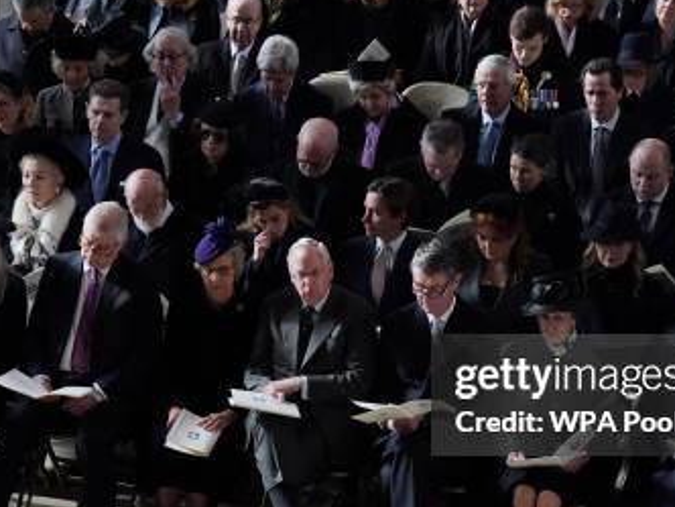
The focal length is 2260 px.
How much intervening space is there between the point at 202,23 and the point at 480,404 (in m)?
4.16

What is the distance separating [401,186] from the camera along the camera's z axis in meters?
9.46

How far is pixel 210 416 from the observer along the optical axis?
8.93 meters

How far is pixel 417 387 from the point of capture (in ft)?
29.0

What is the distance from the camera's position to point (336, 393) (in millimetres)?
8828

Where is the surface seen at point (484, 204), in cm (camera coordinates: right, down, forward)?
(60, -20, 915)

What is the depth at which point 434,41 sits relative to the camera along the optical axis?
467 inches

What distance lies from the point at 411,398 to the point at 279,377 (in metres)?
0.54

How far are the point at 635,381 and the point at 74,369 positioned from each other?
2264 mm

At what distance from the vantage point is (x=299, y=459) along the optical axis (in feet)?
28.8

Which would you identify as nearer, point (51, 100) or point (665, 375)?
point (665, 375)

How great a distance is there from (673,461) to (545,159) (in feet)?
5.96

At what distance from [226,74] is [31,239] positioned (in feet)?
6.69

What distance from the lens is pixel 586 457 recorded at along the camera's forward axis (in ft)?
28.0

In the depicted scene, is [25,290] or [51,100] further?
[51,100]

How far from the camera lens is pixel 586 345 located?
8789 mm

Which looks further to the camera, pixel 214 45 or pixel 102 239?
pixel 214 45

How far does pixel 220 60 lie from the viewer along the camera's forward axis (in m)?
11.5

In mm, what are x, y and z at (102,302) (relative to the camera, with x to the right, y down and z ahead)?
(-946, 197, 9094)

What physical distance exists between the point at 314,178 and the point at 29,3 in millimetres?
2288

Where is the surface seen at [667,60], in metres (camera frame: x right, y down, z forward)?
(1.68, -0.98, 11.47)
